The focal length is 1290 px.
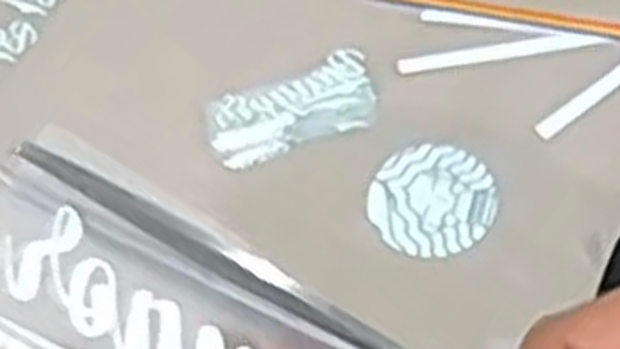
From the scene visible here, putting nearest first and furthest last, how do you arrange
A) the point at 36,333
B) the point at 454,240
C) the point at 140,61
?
the point at 36,333, the point at 454,240, the point at 140,61

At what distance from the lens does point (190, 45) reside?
2.481ft

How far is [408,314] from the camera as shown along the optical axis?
66.5 cm

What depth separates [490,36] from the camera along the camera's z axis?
74.8 centimetres

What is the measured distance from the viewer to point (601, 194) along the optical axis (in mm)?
681

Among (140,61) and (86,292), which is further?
(140,61)

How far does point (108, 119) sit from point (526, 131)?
0.234m

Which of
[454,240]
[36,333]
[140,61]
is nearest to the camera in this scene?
[36,333]

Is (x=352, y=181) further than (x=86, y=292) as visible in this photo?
Yes

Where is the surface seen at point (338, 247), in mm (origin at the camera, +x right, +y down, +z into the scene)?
(15, 39, 682)

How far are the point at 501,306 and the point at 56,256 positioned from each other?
0.446m

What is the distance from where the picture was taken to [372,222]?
68.9 cm

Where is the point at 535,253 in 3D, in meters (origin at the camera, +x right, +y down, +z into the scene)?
(0.118, 0.041, 0.671)

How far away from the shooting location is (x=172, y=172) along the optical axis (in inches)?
27.92

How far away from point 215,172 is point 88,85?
98 millimetres

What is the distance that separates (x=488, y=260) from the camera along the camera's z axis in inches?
26.43

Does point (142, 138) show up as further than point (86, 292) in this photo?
Yes

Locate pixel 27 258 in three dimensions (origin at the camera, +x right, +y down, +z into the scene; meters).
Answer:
(-0.051, 0.015, 0.238)

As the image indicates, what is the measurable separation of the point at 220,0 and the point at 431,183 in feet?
0.580

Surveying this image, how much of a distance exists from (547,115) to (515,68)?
37 millimetres

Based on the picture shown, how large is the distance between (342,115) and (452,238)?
0.098 m

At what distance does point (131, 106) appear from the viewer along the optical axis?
734mm

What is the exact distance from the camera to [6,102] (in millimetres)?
751
